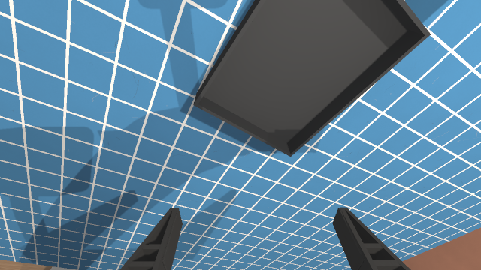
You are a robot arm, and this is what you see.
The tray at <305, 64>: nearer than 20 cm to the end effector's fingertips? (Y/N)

Y

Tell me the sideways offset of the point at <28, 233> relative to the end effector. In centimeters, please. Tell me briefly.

Estimate: 26.2 cm left.

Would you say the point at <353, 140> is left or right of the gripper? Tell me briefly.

Should be right.

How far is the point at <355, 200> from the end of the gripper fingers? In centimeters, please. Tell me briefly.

Close to 17.0 cm.

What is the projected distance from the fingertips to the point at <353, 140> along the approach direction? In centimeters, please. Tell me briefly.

Roughly 7.4 cm ahead of the tips.

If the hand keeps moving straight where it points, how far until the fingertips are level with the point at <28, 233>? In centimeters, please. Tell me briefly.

7.8 cm forward.

